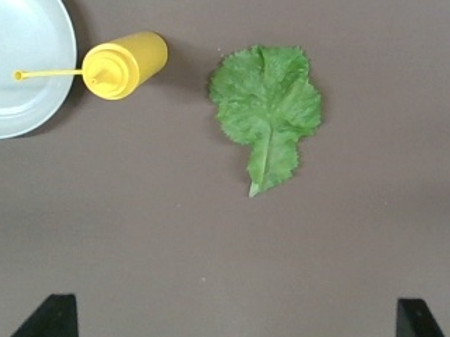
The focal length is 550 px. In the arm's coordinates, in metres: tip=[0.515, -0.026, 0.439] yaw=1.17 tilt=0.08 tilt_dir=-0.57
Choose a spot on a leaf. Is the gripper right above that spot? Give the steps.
Leaf: at (266, 100)
Where the gripper would land: (268, 93)
Offset right in the image ≈ -0.001 m
Offset up in the image ≈ -0.007 m
Image right, in the arm's axes = (cos(yaw), sin(yaw)) = (cos(1.17), sin(1.17)) = (0.390, 0.921)
Image up, in the arm's axes = (-sin(yaw), cos(yaw)) = (-0.921, 0.390)
Move = offset right * image right + offset up * image up = -0.001 * (0.390, 0.921) + (-0.007) * (-0.921, 0.390) = (0.006, -0.004) m
Goal = tip + move = (0.515, -0.026) + (0.006, -0.004) = (0.521, -0.030) m
Distance to move = sqrt(0.006^2 + (-0.004)^2) = 0.007 m
Lined up (within 0.02 m)? 0.007 < 0.02, so yes
